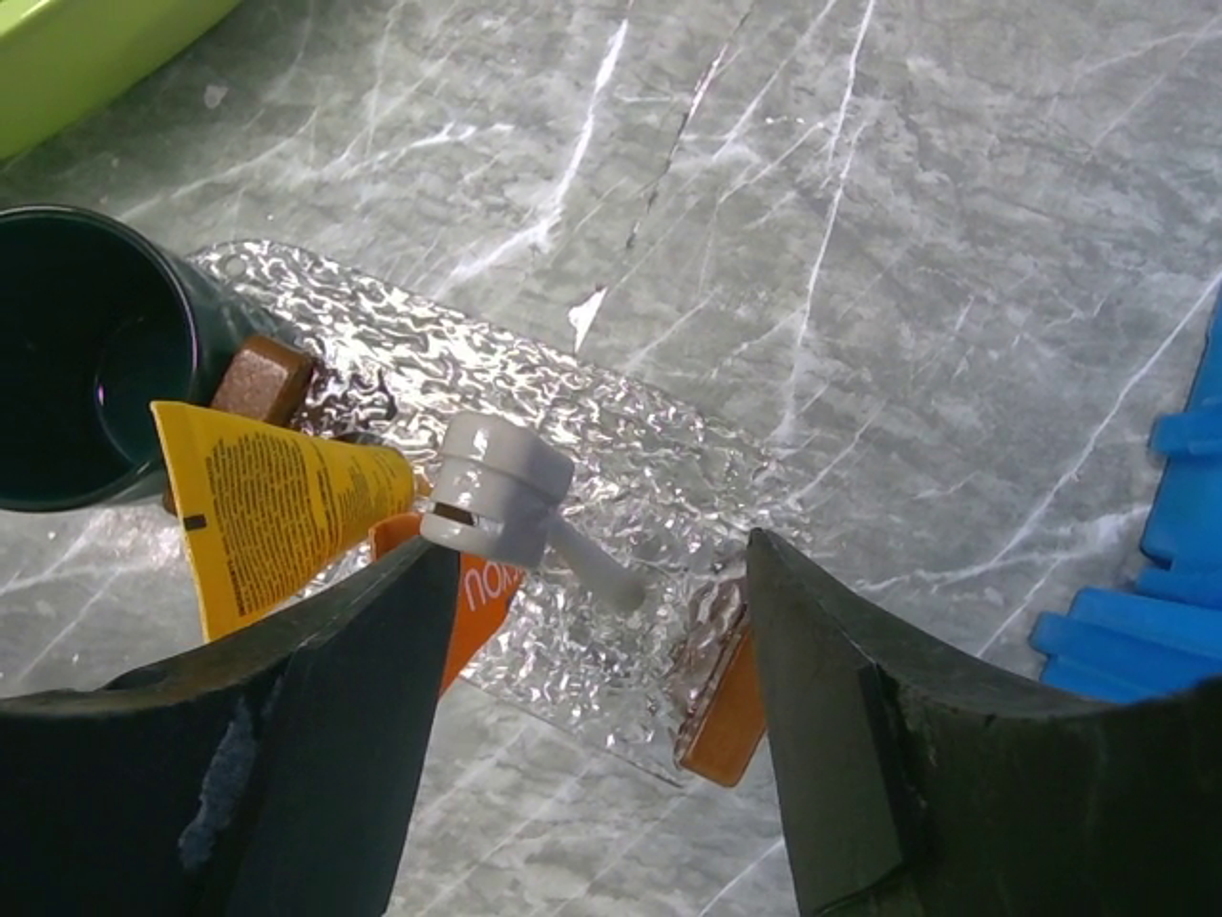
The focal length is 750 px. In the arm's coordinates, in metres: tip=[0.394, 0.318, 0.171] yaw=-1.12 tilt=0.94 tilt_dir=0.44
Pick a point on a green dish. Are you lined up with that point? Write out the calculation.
Green dish: at (73, 52)
Spot straight below the gripper: (609, 526)
Offset right in the picture ≈ -0.181 m
Offset up in the picture ≈ 0.160 m
Picture right, in the arm's axes = (cos(yaw), sin(yaw)) = (cos(-1.12), sin(-1.12)) = (0.436, -0.900)
Picture up, in the arm's axes = (-sin(yaw), cos(yaw)) = (0.900, 0.436)
Move = offset right × picture right + offset up × picture up = -0.181 × (0.436, -0.900) + 0.160 × (0.900, 0.436) = (0.065, 0.233) m
New position = tip + move = (0.394, 0.318) + (0.065, 0.233) = (0.459, 0.551) m
Length of the move = √(0.065² + 0.233²) = 0.242 m
Lined up (within 0.02 m)? 0.242 ≥ 0.02, so no
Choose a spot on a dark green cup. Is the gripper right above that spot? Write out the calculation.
Dark green cup: at (111, 325)
Spot straight below the gripper: (609, 526)
Offset right in the picture ≈ -0.185 m
Offset up in the picture ≈ 0.074 m
Picture right, in the arm's axes = (cos(yaw), sin(yaw)) = (cos(-1.12), sin(-1.12)) = (0.436, -0.900)
Picture up, in the arm's axes = (-sin(yaw), cos(yaw)) = (0.900, 0.436)
Move = offset right × picture right + offset up × picture up = -0.185 × (0.436, -0.900) + 0.074 × (0.900, 0.436) = (-0.014, 0.199) m
New position = tip + move = (0.394, 0.318) + (-0.014, 0.199) = (0.380, 0.517) m
Length of the move = √((-0.014)² + 0.199²) = 0.199 m
Lined up (within 0.02 m)? 0.199 ≥ 0.02, so no
